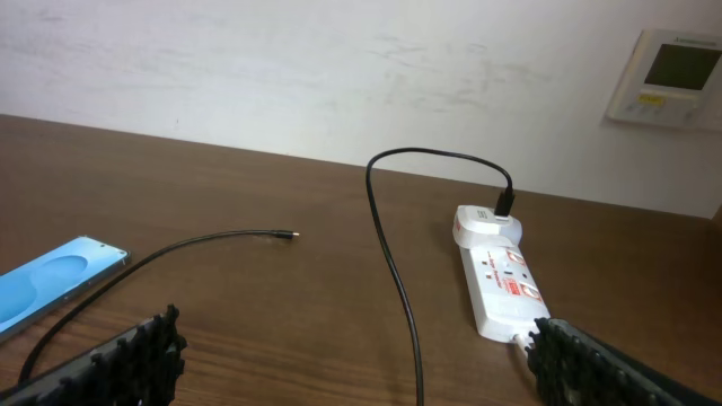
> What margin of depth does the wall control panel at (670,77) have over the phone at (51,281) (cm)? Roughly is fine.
19 cm
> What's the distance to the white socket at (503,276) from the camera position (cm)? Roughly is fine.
36 cm
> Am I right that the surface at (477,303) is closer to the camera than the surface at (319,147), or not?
yes
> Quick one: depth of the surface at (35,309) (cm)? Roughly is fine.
29 cm
